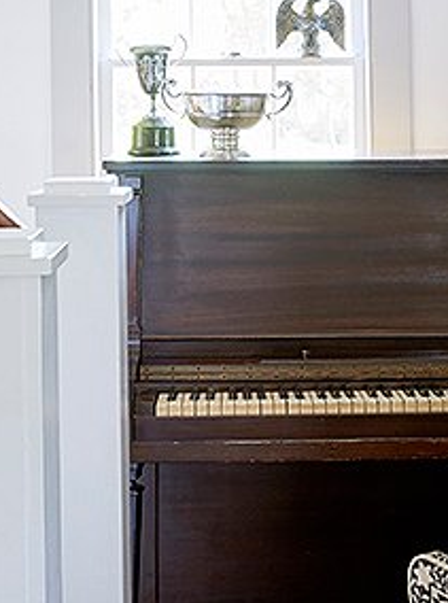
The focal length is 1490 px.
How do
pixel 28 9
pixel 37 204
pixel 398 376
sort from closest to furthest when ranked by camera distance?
1. pixel 37 204
2. pixel 398 376
3. pixel 28 9

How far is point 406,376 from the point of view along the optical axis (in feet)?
10.3

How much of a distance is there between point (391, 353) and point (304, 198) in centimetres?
39

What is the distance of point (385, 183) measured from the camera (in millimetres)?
3247

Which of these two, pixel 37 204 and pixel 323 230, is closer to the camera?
pixel 37 204

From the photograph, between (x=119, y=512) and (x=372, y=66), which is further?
(x=372, y=66)

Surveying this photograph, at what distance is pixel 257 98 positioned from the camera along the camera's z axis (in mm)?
3398

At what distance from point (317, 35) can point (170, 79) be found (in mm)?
429

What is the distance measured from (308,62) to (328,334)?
1036mm

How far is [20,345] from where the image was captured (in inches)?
66.3

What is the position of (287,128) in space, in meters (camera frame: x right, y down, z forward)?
(0.17, -0.47, 4.06)

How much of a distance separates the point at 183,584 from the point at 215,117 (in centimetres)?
104

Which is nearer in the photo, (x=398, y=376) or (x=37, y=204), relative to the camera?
(x=37, y=204)

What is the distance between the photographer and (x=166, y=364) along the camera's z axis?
324 cm

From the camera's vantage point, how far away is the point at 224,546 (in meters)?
3.35

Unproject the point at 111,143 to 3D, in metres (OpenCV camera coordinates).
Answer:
(-0.30, -0.43, 4.02)

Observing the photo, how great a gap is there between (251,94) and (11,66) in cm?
85

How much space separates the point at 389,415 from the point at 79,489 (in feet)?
2.24

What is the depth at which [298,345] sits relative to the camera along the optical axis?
326 cm

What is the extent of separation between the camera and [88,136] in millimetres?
3954

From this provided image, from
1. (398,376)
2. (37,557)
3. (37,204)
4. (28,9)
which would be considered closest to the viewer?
(37,557)

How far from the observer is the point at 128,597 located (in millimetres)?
2701

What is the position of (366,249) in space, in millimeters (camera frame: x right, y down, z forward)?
(310, -113, 3250)
